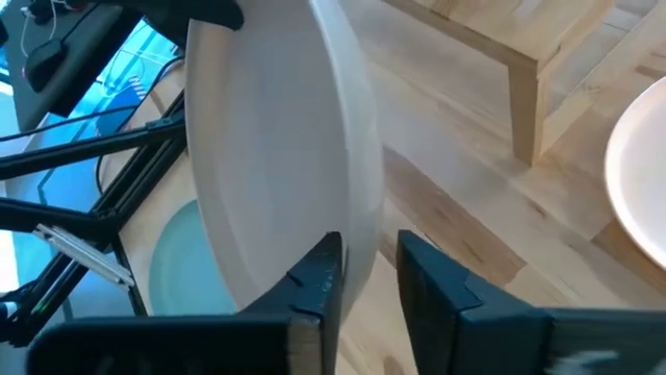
Seen from the camera, pixel column 132, row 181 lies at a depth of 57.0cm.
Looking through the camera, pixel column 213, row 52 is about 20.8cm away.
Checking pixel column 26, row 331 against pixel column 556, row 17, the one with less depth is pixel column 556, row 17.
The picture puts pixel column 409, row 255 at a depth of 8.7cm.
Of the two, pixel column 414, row 257 and pixel column 277, row 114, the farther is pixel column 277, row 114.
